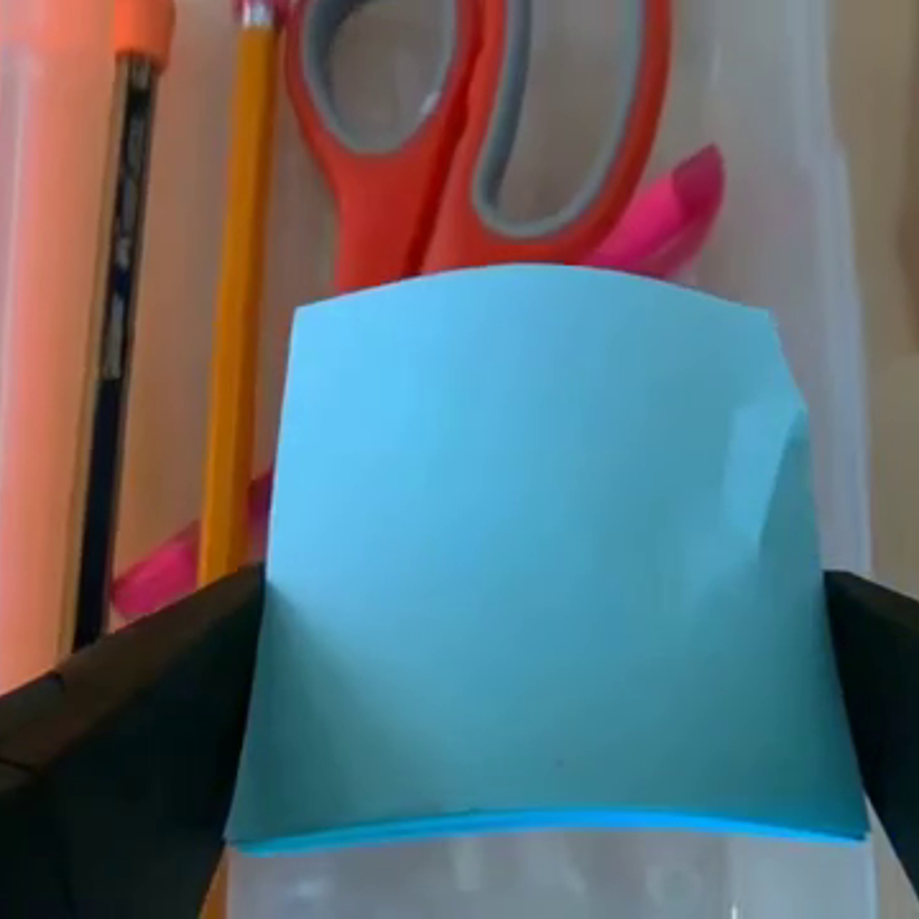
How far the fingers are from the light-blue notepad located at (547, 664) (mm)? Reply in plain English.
The gap from the gripper tips to the light-blue notepad located at (547, 664) is around 27 mm.

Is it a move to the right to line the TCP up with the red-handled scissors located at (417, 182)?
No

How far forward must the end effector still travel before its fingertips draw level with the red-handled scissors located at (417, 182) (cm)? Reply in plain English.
The axial distance from the jaws to the red-handled scissors located at (417, 182) is 5.9 cm.

